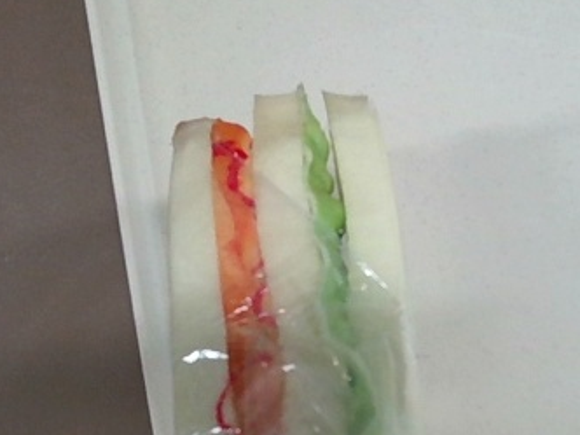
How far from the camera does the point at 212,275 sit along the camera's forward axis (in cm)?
11.9

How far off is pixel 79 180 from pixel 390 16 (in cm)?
12.6

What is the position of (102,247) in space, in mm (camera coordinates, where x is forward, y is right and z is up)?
(258, -68, -12)

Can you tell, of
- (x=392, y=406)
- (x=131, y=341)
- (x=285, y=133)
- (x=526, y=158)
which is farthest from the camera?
(x=131, y=341)

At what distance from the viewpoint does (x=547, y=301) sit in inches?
9.14

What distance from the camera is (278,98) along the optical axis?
13.9 centimetres

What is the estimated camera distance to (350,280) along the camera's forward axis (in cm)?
11.7

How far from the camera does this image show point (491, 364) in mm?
235

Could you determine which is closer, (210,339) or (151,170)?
(210,339)

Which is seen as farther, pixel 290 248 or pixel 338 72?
pixel 338 72

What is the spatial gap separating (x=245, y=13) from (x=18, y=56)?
83 millimetres

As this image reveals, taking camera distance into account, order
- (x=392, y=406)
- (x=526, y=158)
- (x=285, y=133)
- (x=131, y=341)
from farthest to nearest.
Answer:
1. (x=131, y=341)
2. (x=526, y=158)
3. (x=285, y=133)
4. (x=392, y=406)

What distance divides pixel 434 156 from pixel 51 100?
138 millimetres

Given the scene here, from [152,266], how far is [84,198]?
0.117 feet

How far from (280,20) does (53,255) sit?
0.118 meters

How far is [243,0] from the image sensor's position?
24.7cm

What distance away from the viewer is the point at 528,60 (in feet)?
0.767

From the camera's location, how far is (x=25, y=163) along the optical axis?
0.262 meters

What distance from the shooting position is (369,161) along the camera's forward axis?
0.422 feet

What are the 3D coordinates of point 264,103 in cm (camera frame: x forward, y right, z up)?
(13.9, -0.5, 2.2)

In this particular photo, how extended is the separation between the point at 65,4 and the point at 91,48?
0.018 metres

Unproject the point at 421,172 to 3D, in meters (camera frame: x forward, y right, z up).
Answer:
(0.239, 0.047, 0.016)
